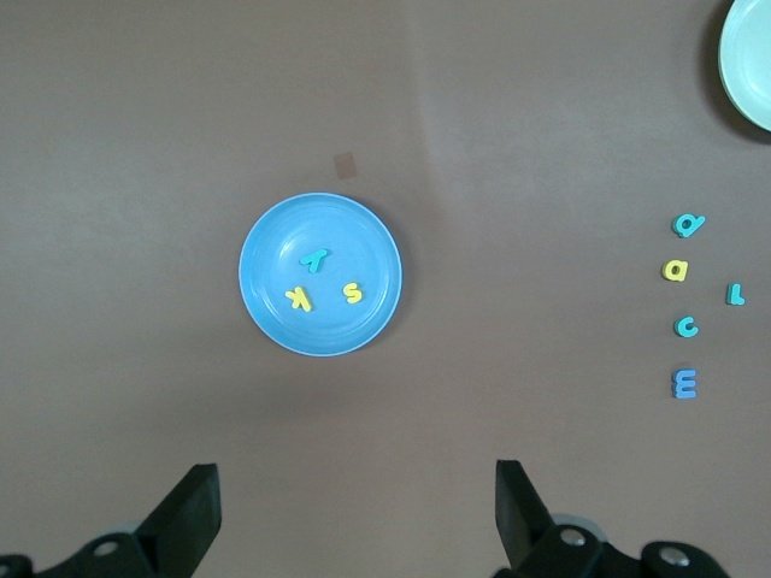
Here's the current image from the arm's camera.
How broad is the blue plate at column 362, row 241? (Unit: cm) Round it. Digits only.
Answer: 20
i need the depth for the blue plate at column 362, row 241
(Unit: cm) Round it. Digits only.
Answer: 57
